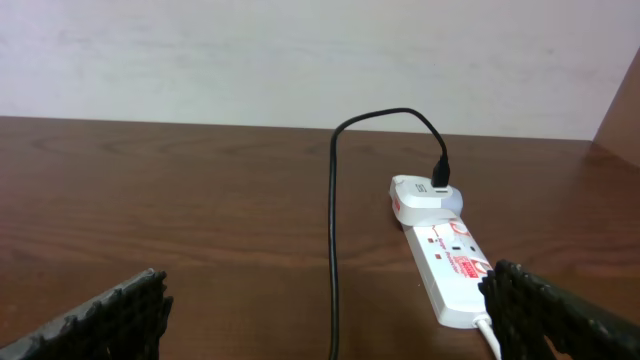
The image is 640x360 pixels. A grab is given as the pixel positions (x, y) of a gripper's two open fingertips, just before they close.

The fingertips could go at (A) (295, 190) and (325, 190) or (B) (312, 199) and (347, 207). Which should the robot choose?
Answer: B

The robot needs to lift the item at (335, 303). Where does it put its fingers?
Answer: [[317, 217], [340, 218]]

